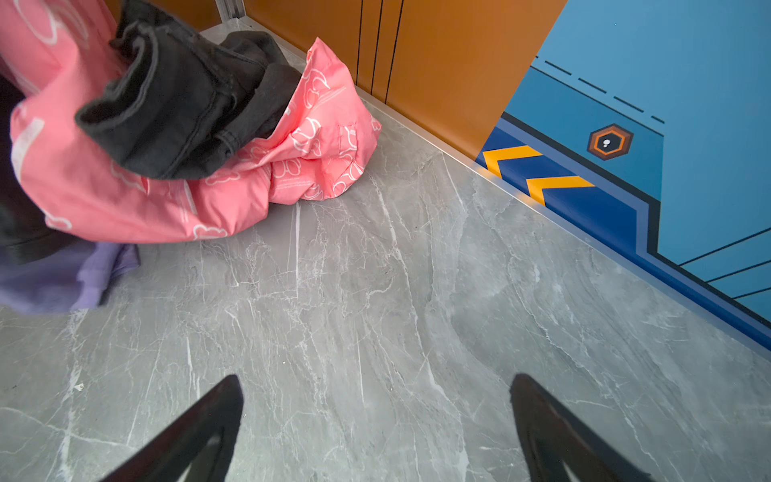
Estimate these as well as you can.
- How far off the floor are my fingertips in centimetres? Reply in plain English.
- The tips are 21.2 cm up.
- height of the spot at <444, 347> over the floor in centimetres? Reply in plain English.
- Its height is 0.0 cm.
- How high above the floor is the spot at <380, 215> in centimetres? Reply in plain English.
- It's 0.0 cm up.
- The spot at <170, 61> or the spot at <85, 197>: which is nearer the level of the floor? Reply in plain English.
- The spot at <85, 197> is lower.
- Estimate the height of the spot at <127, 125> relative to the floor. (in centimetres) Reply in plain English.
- It's 16.7 cm up.
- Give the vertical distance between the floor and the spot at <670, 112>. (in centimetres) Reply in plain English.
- It's 16.4 cm up.
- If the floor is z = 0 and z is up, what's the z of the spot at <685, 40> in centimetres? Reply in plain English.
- Its height is 21.8 cm.
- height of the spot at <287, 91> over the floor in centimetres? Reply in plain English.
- Its height is 13.2 cm.
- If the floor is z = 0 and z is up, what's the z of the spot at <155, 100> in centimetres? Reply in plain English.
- Its height is 17.2 cm.
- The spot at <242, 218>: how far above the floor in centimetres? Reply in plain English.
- Its height is 5.8 cm.
